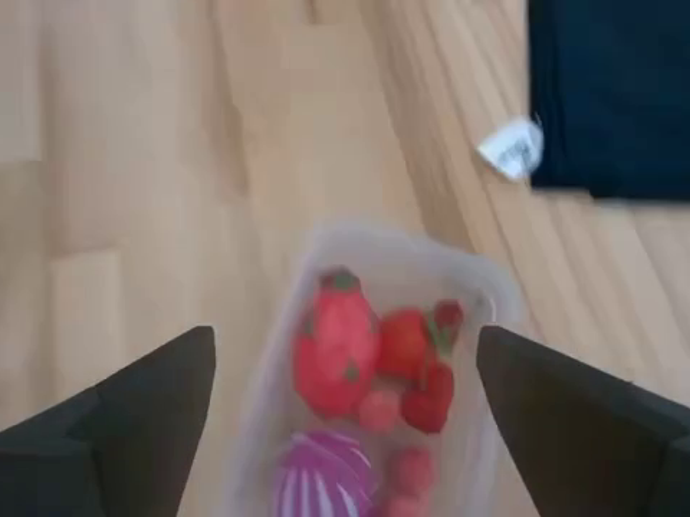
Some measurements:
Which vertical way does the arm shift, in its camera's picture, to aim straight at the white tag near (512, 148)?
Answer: up
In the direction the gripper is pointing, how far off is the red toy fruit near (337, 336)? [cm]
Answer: 11.5 cm
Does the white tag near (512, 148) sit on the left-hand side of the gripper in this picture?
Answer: nope
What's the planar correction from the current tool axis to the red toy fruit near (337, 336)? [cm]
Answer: right by 0.3 cm / down by 6.4 cm
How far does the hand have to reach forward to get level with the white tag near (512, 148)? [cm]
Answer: 24.1 cm
